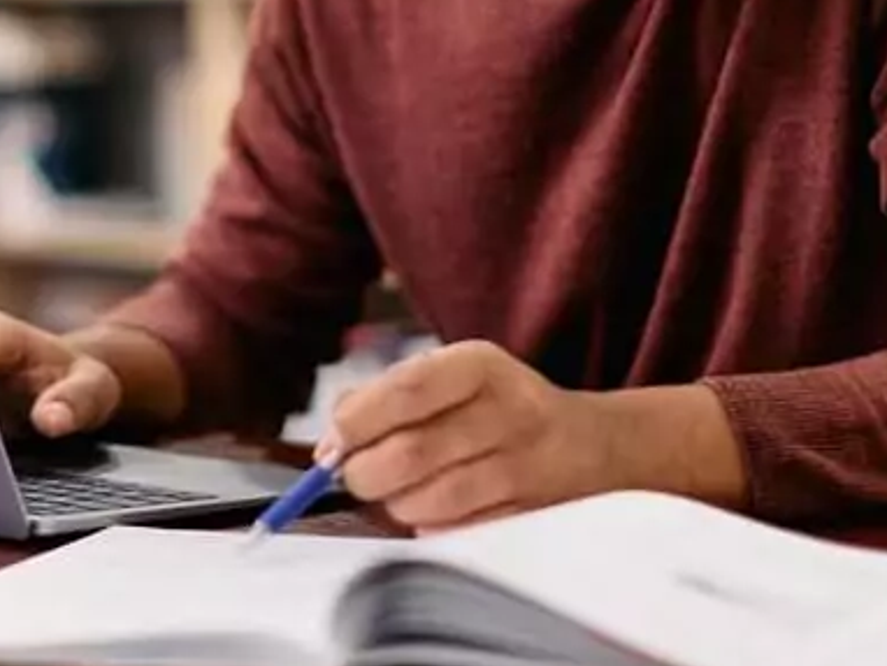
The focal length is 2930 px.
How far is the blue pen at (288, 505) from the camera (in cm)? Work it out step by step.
Edges: (257, 539), (336, 465)
Real size across the line of sight ≈ 4.6 cm
Size in the image = sqrt((336 - 257)^2 + (539 - 465)^2) = 108 px
Distance from the camera = focal length * real size / size in the image = 2930 * 4.6 / 108 = 124.8 cm
